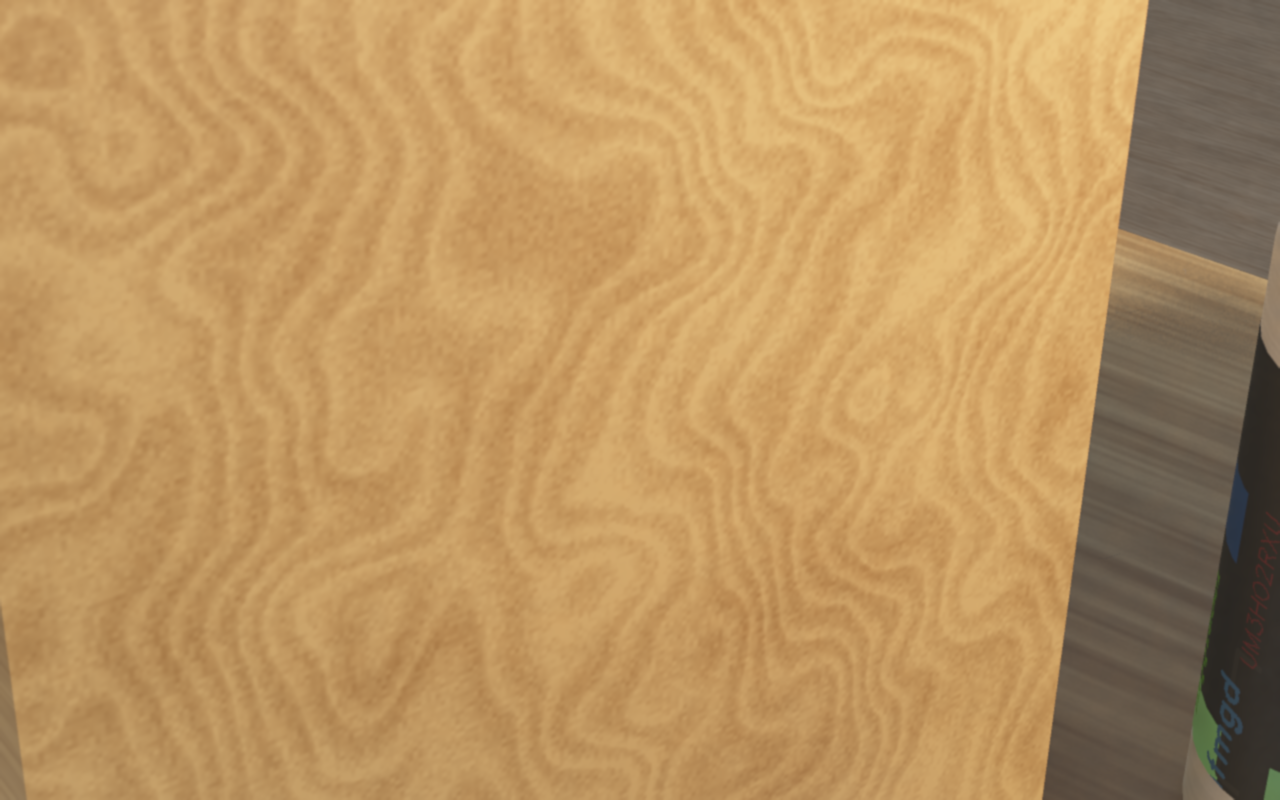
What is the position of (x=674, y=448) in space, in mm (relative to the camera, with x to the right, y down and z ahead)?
(5, 7, 391)

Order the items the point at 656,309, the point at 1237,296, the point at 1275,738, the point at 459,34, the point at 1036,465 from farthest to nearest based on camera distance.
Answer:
the point at 1237,296
the point at 1275,738
the point at 1036,465
the point at 656,309
the point at 459,34

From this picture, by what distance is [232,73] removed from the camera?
31.7 cm

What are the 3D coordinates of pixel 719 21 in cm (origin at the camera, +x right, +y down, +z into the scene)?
(1.0, -4.9, 35.8)

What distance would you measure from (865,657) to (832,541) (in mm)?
28

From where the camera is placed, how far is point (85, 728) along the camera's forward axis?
1.149 feet

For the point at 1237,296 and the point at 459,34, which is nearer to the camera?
the point at 459,34

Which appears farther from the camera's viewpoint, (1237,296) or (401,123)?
(1237,296)

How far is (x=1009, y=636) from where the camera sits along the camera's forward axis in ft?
1.515

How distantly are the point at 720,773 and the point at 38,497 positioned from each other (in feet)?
0.465

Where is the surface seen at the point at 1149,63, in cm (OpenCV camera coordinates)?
(49.6, -32.8, 268.0)

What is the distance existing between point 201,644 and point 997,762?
0.568 feet

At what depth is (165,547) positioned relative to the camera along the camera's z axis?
0.344 m

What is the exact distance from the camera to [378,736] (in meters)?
0.383

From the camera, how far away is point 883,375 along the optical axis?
1.348 feet

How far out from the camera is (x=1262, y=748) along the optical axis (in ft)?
1.595

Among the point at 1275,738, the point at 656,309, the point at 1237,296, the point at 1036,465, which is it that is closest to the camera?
the point at 656,309

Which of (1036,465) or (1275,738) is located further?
(1275,738)

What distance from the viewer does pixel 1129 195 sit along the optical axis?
2455 millimetres

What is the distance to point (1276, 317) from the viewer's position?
45.4cm

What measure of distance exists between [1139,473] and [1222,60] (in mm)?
2157

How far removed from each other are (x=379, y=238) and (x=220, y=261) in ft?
0.073
